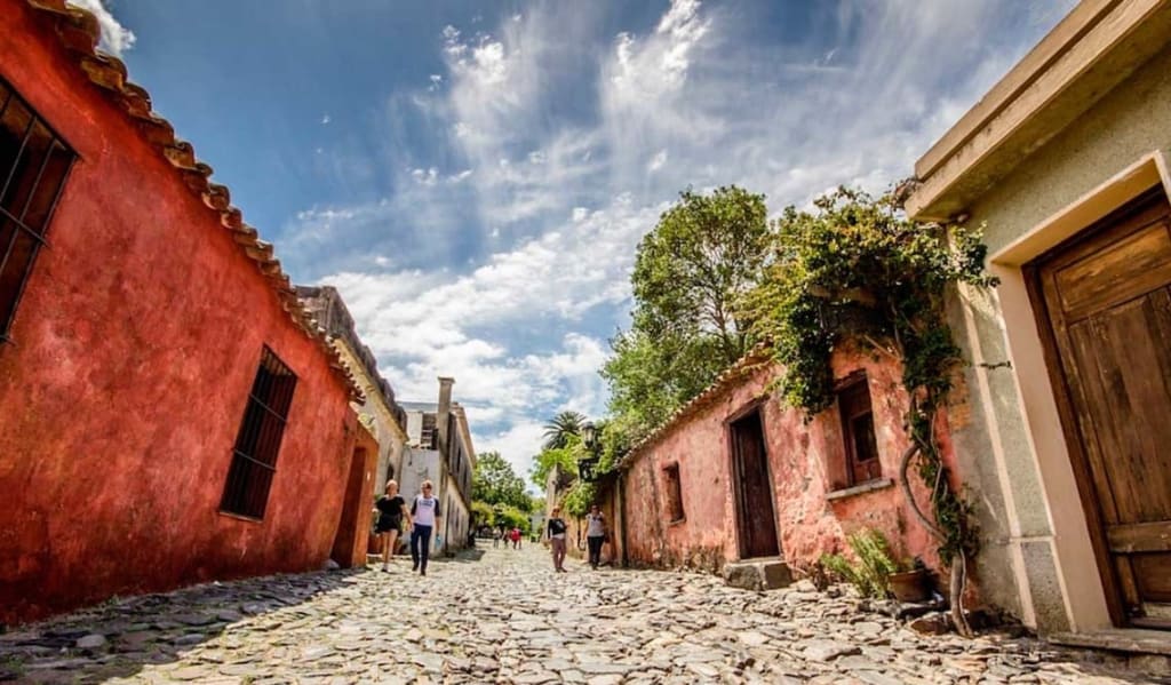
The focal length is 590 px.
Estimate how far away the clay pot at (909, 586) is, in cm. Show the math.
Edge pixels: (889, 586), (929, 587)
Physical span ≈ 33.5 cm
Span in the image = √((929 - 889)² + (587 - 586)²) = 40 px
Distance from the camera = focal length · physical span / span in the image = 590 · 33.5 / 40 = 494.1 cm
